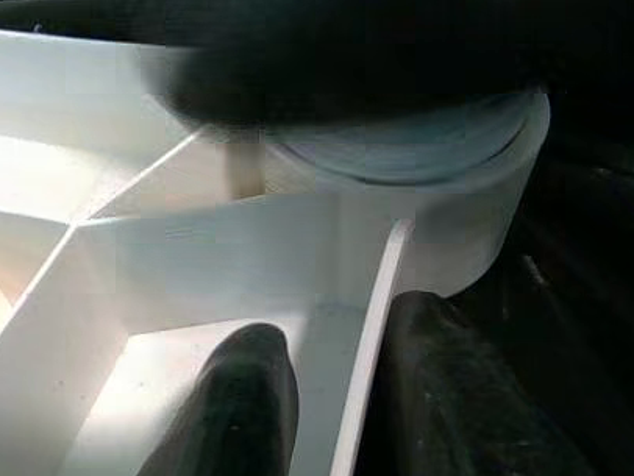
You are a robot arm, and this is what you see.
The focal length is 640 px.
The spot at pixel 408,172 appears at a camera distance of 4 in.
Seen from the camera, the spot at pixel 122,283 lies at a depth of 5 in.
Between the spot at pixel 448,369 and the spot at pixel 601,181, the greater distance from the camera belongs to the spot at pixel 601,181.
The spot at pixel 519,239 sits 6 in from the camera.
